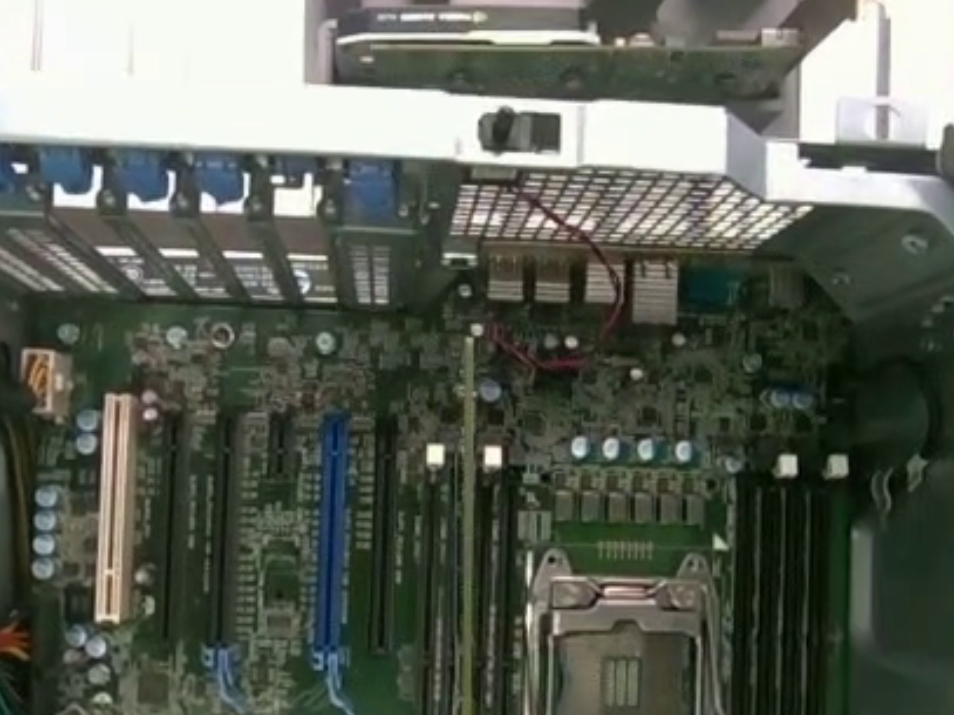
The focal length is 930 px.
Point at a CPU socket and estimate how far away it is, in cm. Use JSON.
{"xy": [622, 709], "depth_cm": 36.0}
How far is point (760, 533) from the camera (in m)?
0.366
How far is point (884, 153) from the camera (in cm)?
23.7
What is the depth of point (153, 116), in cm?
21.3
